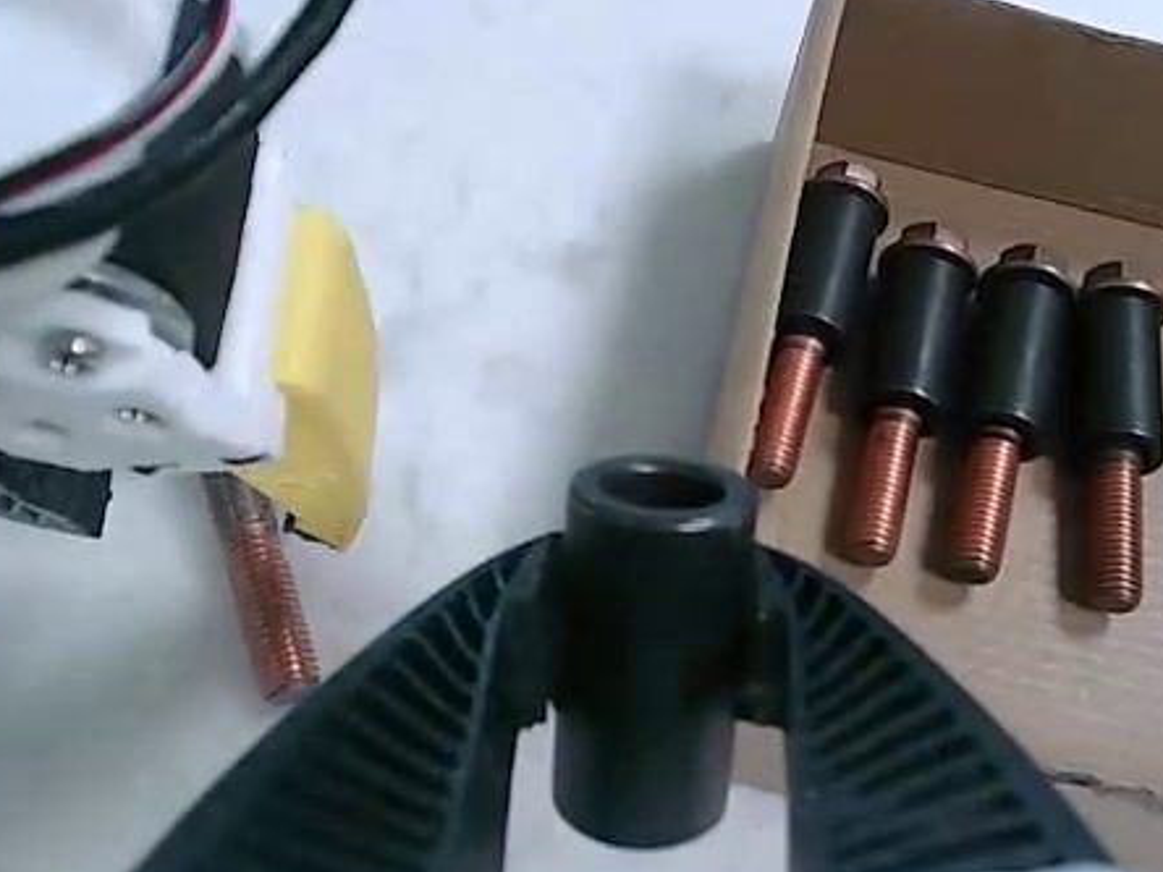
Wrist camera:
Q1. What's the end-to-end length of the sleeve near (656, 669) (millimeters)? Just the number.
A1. 42

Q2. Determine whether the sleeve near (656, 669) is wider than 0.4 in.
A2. Yes.

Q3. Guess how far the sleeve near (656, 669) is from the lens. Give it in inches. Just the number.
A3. 4.7

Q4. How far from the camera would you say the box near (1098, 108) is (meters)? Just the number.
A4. 0.249

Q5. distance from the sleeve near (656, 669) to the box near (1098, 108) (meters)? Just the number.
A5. 0.179

